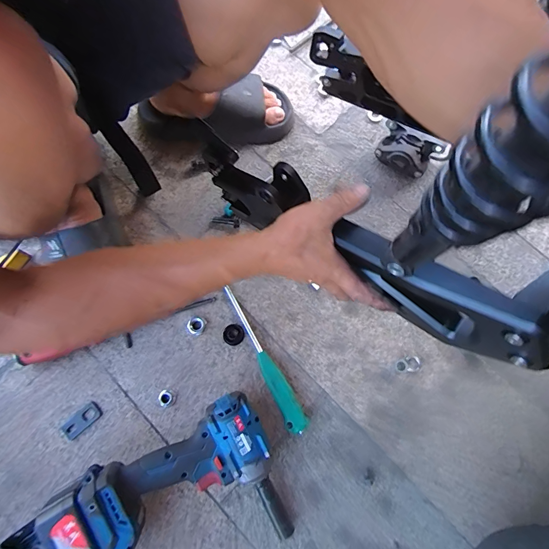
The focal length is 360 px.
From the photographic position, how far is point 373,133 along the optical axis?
24.83 inches

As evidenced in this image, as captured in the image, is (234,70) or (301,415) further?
(301,415)

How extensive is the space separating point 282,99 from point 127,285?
1.529 feet

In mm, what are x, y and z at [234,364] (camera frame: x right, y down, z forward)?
(-58, 132, 519)

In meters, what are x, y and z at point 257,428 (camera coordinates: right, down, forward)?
(-0.021, 0.192, 0.443)

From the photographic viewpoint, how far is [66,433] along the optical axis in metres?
0.484

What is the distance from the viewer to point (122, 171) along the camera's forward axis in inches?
23.66

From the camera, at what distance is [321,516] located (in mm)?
461

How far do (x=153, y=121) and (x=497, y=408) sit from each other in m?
0.693

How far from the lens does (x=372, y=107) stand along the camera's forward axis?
1.629 ft

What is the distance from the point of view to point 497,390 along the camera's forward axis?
51.0 centimetres

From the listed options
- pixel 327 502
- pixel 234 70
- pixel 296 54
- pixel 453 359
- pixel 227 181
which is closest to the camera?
pixel 234 70

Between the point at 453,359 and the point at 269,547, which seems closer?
the point at 269,547

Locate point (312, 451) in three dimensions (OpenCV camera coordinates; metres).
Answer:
(0.052, 0.240, 0.482)

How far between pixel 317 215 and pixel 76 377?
0.421 metres

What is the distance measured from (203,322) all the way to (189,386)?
0.305ft

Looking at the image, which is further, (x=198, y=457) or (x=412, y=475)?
(x=412, y=475)

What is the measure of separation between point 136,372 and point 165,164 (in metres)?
0.339

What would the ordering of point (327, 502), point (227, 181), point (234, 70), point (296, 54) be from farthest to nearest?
point (296, 54) > point (327, 502) > point (227, 181) > point (234, 70)

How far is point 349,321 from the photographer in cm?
53.5

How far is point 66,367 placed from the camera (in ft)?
1.682

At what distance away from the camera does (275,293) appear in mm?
540

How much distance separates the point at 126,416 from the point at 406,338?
0.418 metres
